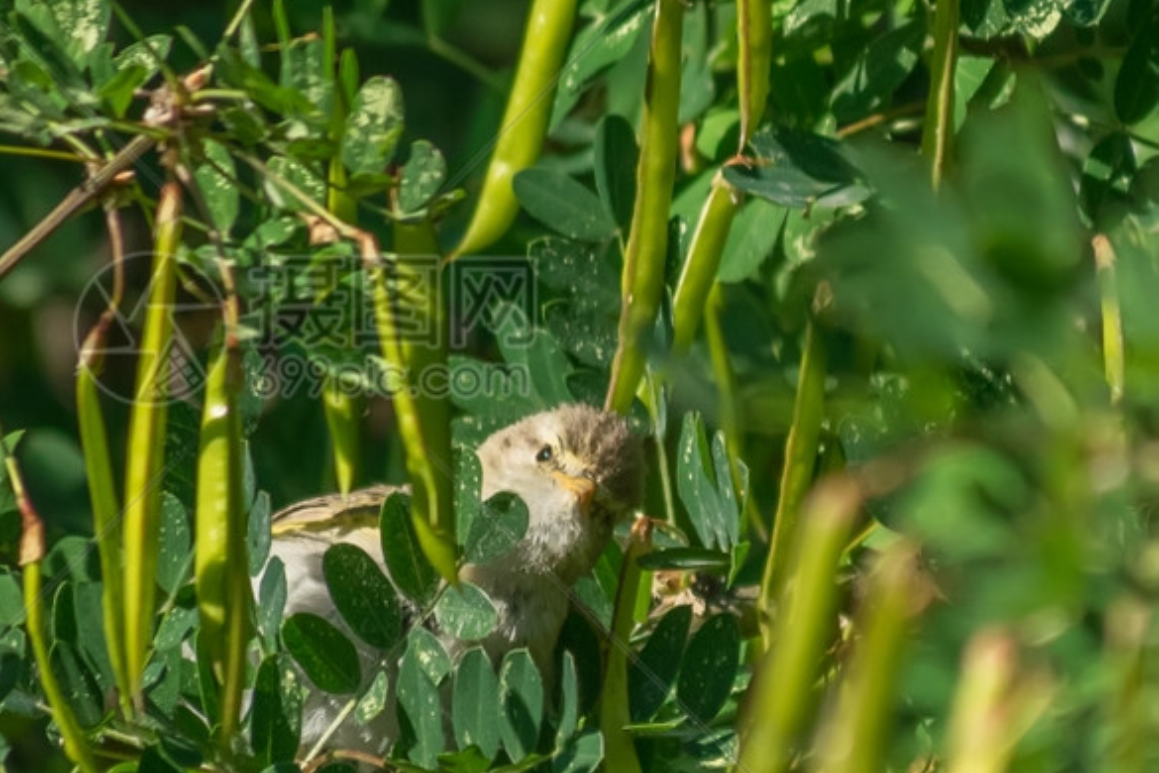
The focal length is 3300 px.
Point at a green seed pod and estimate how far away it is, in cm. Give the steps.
Position in the image: (149, 446)
Opposite edges: (129, 704), (169, 181)
Apparent size = sqrt((169 - 129)^2 + (704 - 181)^2) = 525 px
Actual size: about 4.6 cm
Depth = focal length * actual size / apparent size = 3300 * 4.6 / 525 = 28.9 cm
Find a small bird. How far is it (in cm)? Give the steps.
Position in the image: (518, 581)
Opposite edges: (304, 708), (640, 439)
Apparent size = sqrt((640 - 304)^2 + (708 - 439)^2) = 430 px
Actual size: about 5.5 cm
Depth = focal length * actual size / apparent size = 3300 * 5.5 / 430 = 42.2 cm
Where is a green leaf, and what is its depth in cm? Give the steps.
Position in the image: (797, 171)
Opposite edges: (732, 163), (868, 187)
Apparent size = sqrt((868 - 732)^2 + (187 - 163)^2) = 138 px
Actual size: about 1.3 cm
Depth = focal length * actual size / apparent size = 3300 * 1.3 / 138 = 31.1 cm
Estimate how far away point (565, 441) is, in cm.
42.8
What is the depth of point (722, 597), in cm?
33.4
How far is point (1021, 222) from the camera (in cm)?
23.3
